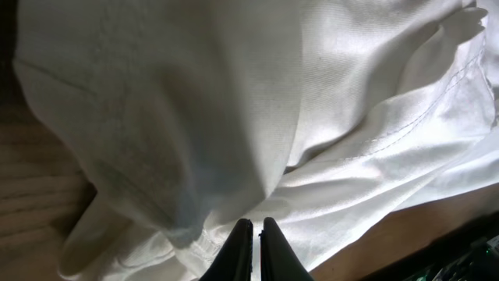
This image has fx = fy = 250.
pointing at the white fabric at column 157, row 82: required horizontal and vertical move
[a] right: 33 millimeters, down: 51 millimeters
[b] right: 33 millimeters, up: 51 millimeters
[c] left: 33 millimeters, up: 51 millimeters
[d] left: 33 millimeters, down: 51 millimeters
c
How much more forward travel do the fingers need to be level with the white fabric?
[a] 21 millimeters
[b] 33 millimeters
a
